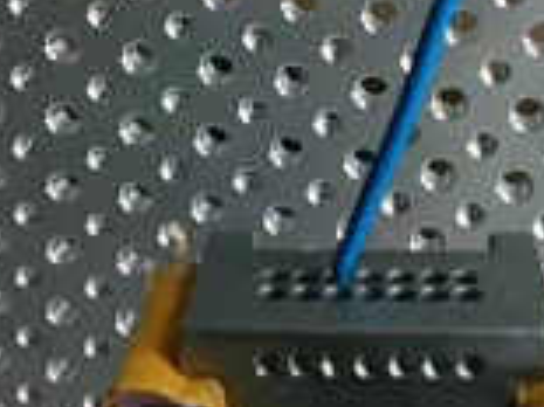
> For this image, is the camera closer to point (15, 335) or not, when compared with point (450, 138)? (yes/no)
No
> What is the distance between the camera and point (12, 261) in cm? Round it. Just the number.
30
> What's the distance between point (15, 335) and point (405, 156) in cm? Round it. Just the number.
13
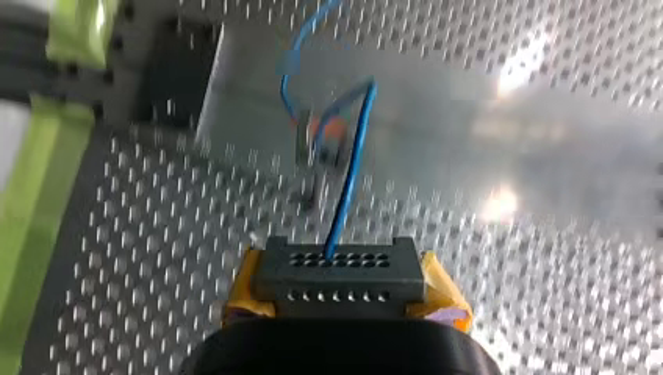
> What is the distance between the camera and the orange-tipped clip located at (324, 132) in cm? Round it. Just the number.
41
> What's the distance between the orange-tipped clip located at (324, 132) and point (64, 308) in cm? Round it. Just the number.
25
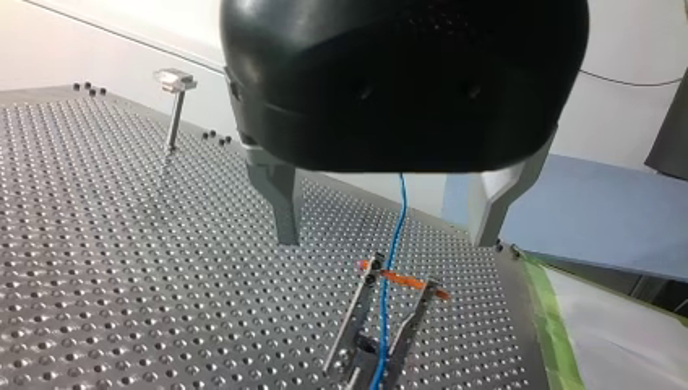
> What is the distance between the camera and the orange-tipped metal clip located at (354, 314) in cm? Round it. Just the number.
21
> What's the distance between the orange-tipped metal clip located at (354, 314) and point (224, 356) in cm? Round it. Just the number.
19
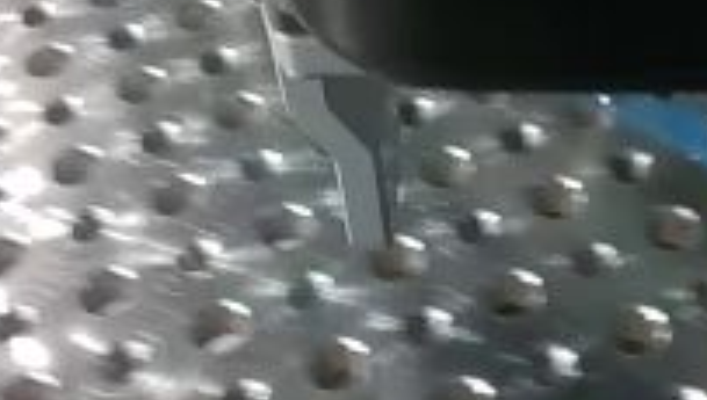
> What is the distance between the camera and point (586, 189) in cm? Round it. Just the number.
17
> What's the distance between point (235, 95) and point (677, 151) in cm? Round it. Just the number.
8
